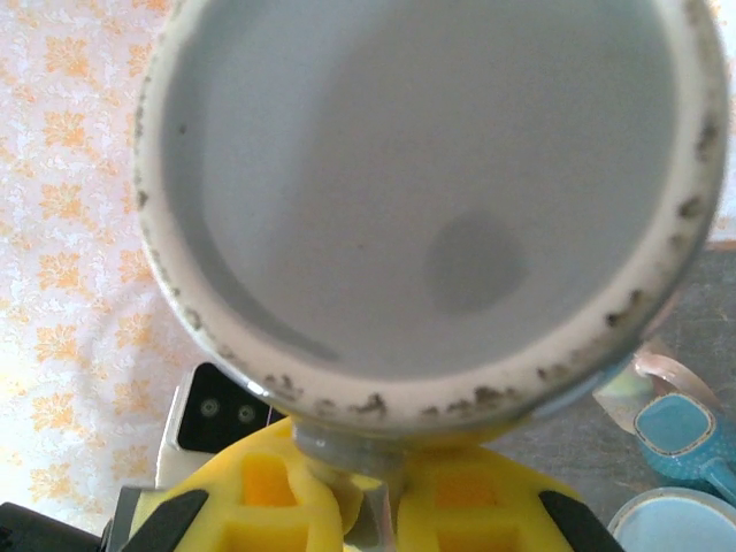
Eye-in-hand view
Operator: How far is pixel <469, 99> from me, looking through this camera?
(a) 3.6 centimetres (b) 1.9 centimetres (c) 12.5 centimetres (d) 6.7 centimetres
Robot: (d)
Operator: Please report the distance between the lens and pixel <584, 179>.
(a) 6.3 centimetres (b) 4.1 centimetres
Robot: (a)
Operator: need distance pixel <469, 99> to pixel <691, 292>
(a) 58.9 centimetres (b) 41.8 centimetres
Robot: (a)
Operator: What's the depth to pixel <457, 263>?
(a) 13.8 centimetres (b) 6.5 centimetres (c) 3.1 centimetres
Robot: (b)
